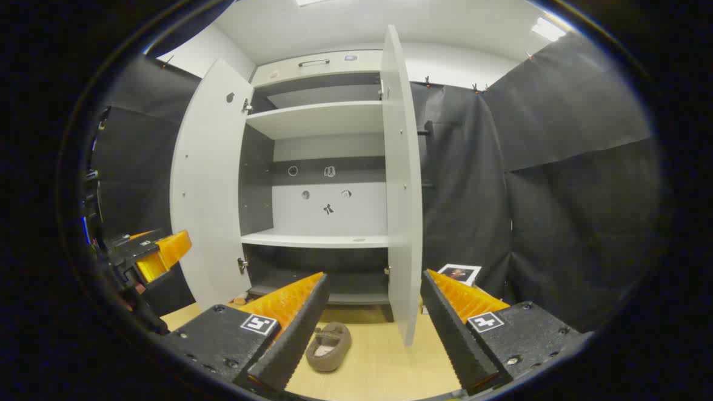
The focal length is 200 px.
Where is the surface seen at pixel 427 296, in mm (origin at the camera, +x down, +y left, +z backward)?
(79, -50, -118)

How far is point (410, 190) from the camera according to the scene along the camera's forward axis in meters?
0.25

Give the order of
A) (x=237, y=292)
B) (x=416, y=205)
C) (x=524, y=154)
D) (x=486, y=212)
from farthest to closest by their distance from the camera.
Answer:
1. (x=486, y=212)
2. (x=524, y=154)
3. (x=237, y=292)
4. (x=416, y=205)

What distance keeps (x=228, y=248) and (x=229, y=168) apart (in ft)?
0.87

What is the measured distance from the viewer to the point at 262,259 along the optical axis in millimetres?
657

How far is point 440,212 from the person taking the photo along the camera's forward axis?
1012 mm

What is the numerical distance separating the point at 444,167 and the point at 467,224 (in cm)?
39.4

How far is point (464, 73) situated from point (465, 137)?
69.1cm

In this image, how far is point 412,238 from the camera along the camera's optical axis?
0.24 m

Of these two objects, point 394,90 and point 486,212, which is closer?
point 394,90

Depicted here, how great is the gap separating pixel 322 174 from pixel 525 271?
1296mm

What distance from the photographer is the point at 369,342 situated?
1.290 feet

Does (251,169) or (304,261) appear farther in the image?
(304,261)

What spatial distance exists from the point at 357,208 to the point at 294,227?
11.27 inches

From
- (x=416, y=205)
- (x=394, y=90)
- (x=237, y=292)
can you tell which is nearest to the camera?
(x=416, y=205)

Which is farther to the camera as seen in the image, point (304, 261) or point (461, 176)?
point (461, 176)

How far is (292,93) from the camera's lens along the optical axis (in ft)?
2.13

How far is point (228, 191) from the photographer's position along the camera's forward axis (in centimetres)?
49.0

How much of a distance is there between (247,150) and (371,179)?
49.2 cm

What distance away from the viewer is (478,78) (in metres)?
0.98

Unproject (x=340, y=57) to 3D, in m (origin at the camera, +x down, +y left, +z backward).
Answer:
(-0.603, 0.074, -0.538)

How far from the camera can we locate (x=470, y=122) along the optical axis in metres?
0.99

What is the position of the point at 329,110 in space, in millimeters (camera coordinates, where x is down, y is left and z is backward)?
(-322, 90, -554)
